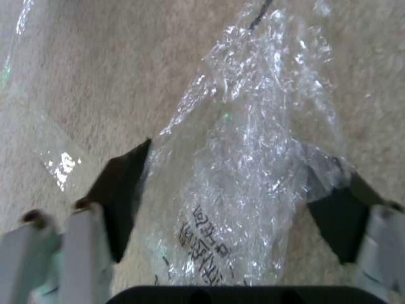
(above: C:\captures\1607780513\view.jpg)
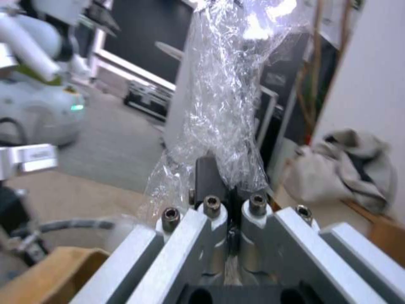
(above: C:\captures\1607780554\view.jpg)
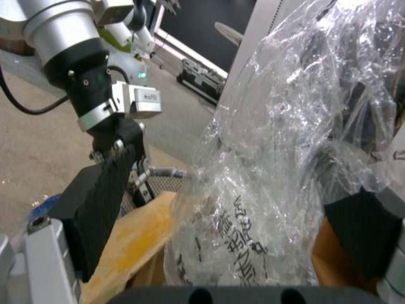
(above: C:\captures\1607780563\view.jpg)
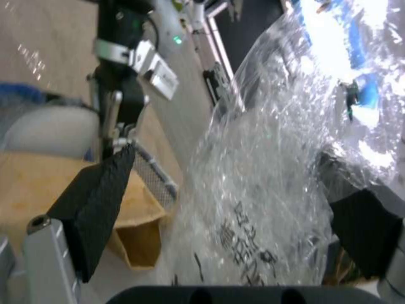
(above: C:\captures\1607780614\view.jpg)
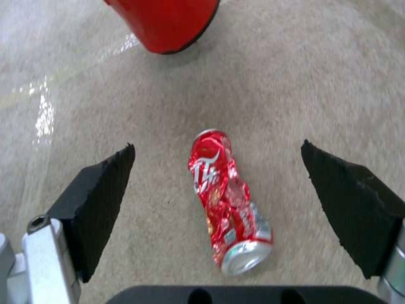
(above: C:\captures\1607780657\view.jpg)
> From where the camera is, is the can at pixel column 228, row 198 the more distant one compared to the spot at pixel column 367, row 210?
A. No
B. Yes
B.
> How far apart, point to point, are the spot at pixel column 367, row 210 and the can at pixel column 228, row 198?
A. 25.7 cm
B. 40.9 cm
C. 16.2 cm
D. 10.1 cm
C.
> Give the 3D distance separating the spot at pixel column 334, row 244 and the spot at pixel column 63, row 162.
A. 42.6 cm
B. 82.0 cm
A.
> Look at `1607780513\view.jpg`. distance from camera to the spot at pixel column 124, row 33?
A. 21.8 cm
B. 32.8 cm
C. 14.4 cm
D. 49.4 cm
A.
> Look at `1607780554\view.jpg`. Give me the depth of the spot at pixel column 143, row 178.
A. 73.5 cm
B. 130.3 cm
B.
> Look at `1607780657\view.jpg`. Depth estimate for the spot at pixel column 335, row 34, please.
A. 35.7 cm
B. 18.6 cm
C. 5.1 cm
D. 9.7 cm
A.
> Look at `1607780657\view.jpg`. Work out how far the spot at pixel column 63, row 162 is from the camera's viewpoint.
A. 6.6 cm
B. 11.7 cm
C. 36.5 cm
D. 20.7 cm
C.
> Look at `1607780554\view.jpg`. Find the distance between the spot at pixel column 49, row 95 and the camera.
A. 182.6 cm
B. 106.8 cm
B.
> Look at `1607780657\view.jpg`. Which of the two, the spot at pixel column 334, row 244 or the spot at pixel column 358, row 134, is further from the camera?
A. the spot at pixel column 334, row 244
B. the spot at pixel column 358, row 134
B.
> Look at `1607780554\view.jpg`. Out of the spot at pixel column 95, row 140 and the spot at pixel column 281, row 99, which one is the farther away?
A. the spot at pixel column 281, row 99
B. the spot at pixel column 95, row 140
A.
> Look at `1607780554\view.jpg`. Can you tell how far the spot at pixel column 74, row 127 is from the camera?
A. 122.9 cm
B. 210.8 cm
A.
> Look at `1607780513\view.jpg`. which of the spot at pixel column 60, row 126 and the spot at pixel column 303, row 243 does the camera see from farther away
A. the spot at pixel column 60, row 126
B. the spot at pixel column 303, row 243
A.
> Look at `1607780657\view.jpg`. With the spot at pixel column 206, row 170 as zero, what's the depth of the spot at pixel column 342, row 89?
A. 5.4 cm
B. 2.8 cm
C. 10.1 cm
A.
